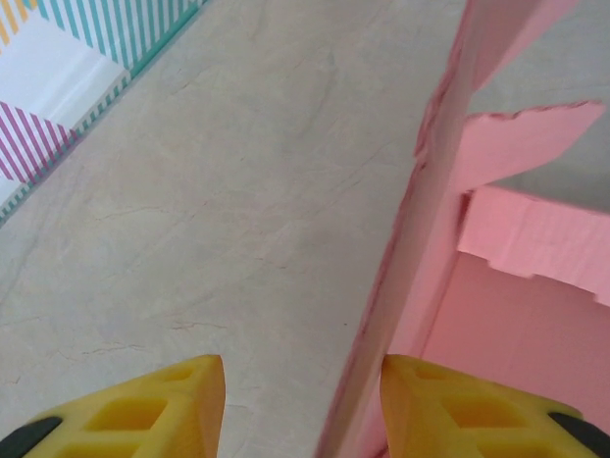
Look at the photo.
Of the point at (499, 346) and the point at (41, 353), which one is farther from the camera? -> the point at (41, 353)
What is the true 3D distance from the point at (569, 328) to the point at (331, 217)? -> 5.5 in
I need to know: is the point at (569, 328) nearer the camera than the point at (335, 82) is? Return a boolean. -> true
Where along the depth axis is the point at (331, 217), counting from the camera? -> 9.8 in
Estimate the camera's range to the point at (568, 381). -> 7.4 in
